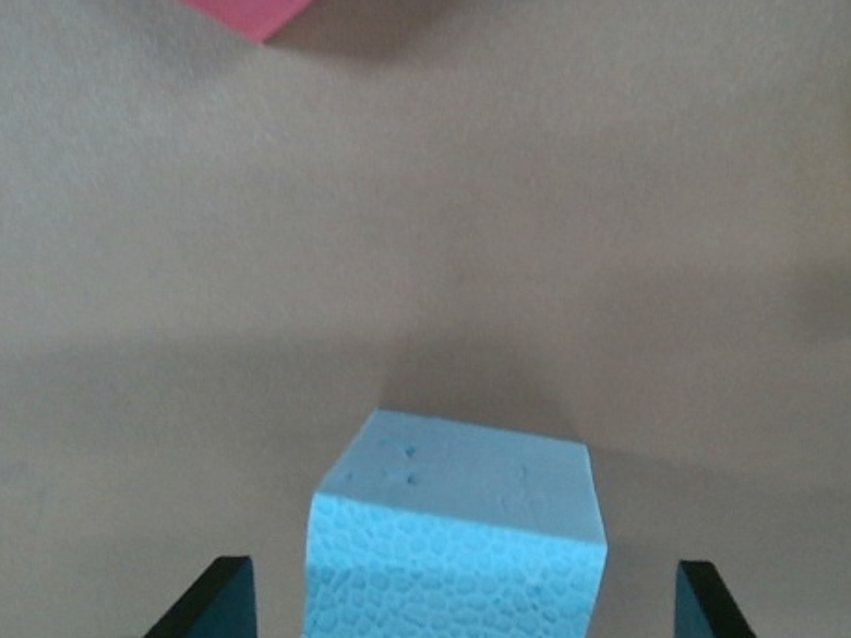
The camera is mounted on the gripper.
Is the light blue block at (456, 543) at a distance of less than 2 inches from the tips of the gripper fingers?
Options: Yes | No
Yes
